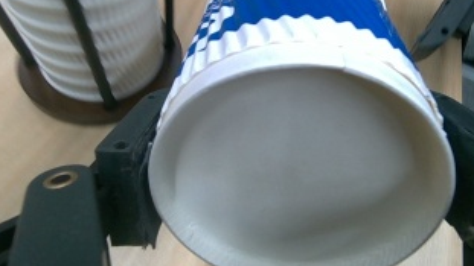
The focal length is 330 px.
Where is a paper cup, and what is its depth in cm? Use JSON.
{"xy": [301, 174], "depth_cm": 7.1}
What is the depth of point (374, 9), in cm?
7.4
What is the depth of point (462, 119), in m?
0.08
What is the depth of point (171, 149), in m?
0.07
